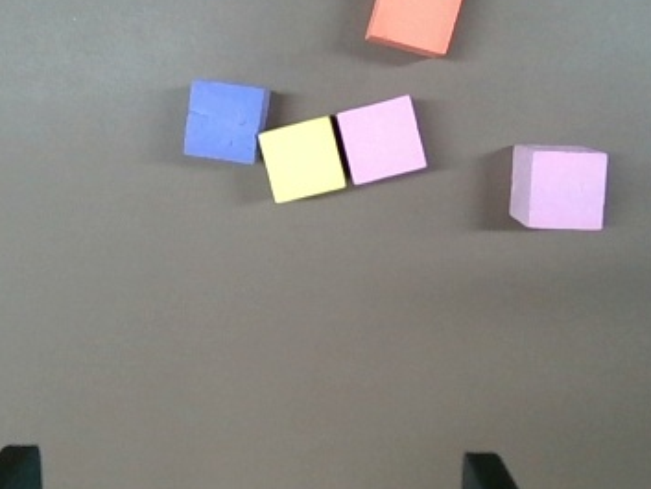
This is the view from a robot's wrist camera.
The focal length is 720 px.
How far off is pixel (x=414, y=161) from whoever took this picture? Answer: The depth of pixel (x=414, y=161) is 0.575 m.
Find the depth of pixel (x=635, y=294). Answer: The camera is separated from pixel (x=635, y=294) by 0.661 m.
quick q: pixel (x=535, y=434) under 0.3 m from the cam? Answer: No
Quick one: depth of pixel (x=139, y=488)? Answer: The distance between the camera and pixel (x=139, y=488) comes out to 0.700 m.
